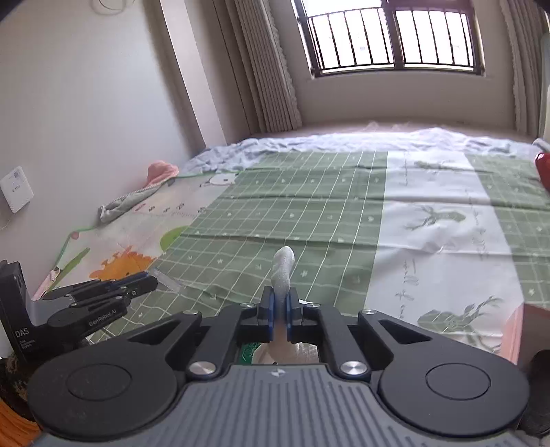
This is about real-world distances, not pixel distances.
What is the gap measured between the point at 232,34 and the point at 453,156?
193.6 cm

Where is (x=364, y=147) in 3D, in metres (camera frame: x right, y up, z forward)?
(0.340, 0.338, 0.943)

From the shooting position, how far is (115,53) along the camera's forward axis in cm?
93.7

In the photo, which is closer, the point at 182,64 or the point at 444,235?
the point at 444,235

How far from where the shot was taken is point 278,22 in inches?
60.33

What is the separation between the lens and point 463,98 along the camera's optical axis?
1.34 metres

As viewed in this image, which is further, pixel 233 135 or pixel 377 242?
pixel 233 135

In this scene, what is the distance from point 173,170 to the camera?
121.7 centimetres

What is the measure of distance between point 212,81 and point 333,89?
94.3cm

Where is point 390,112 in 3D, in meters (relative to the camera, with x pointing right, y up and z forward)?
(0.858, 0.917, 1.678)

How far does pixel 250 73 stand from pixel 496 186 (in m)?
1.95

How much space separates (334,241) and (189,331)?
476 millimetres

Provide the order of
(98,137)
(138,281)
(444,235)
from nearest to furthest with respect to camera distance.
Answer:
1. (138,281)
2. (444,235)
3. (98,137)

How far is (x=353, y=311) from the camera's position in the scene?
1.271 feet

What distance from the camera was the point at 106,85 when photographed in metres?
0.96

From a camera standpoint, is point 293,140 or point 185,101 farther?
point 185,101

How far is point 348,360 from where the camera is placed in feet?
0.19

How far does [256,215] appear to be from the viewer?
0.70 metres

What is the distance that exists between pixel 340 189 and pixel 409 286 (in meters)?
0.38

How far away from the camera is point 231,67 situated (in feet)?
6.00

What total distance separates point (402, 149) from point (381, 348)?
96.8cm

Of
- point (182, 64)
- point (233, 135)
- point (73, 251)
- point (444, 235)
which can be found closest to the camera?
point (444, 235)

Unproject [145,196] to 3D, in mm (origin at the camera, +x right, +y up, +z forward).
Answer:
(-626, 168, 1081)
